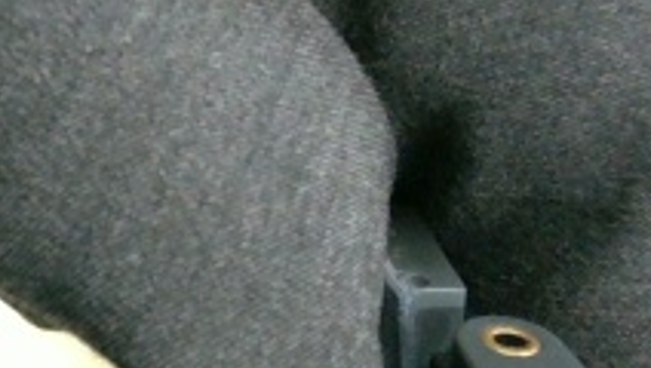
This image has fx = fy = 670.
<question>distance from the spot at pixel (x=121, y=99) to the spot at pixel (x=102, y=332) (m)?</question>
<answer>roughly 0.027 metres</answer>
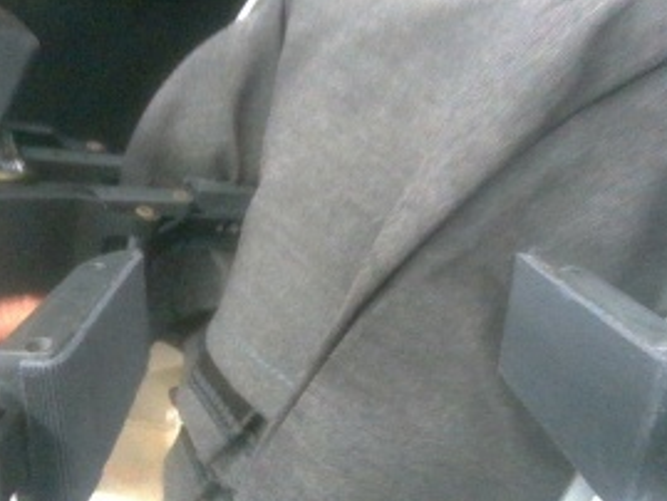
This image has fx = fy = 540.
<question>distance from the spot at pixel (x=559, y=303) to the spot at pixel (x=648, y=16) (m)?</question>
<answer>roughly 0.073 metres</answer>
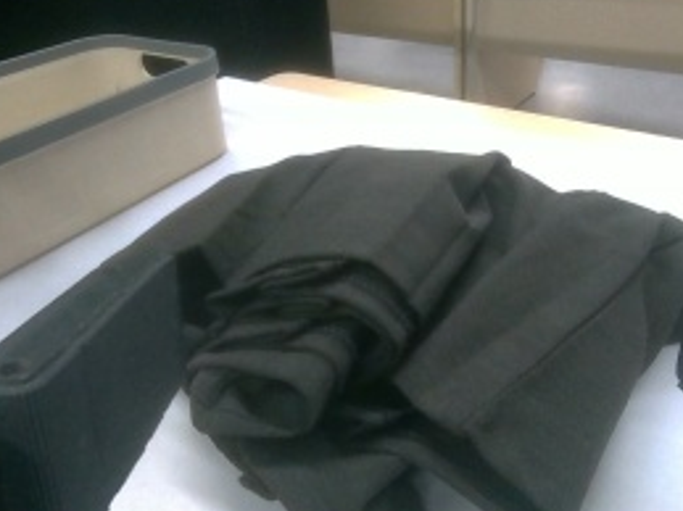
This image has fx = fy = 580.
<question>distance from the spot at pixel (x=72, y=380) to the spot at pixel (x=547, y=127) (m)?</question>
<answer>roughly 0.564 metres</answer>
